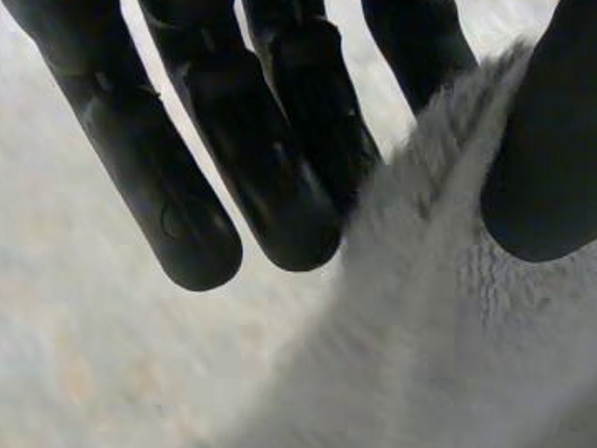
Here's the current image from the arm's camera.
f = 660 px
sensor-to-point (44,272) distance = 65.6 centimetres
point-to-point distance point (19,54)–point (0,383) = 33.9 centimetres
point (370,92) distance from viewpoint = 72.9 centimetres
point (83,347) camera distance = 63.4 centimetres
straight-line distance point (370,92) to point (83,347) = 39.5 centimetres
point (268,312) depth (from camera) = 64.8 centimetres
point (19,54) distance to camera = 72.7 centimetres
